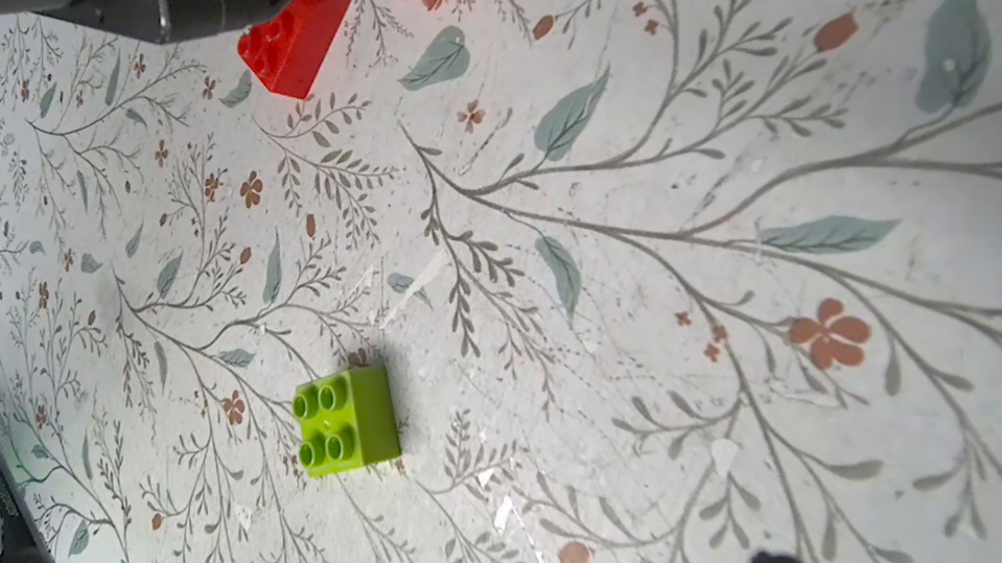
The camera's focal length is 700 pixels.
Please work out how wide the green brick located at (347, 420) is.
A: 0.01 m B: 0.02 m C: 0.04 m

C

